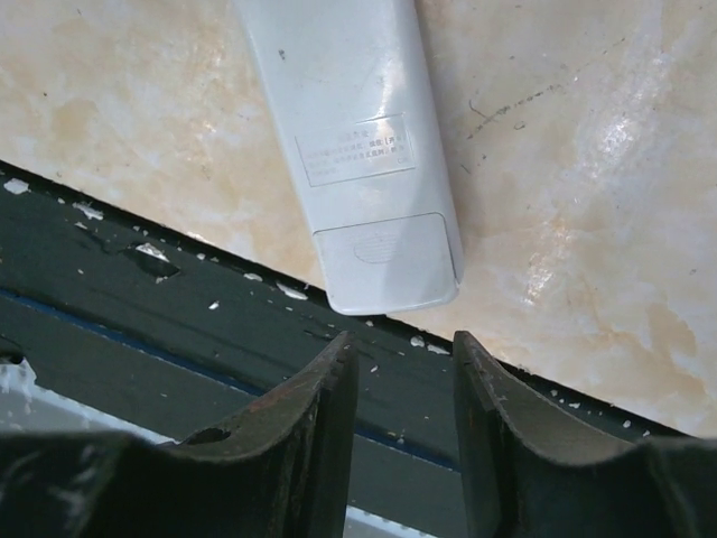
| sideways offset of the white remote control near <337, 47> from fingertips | Left: 0.8 in. |
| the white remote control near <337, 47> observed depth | 5.7 in. |
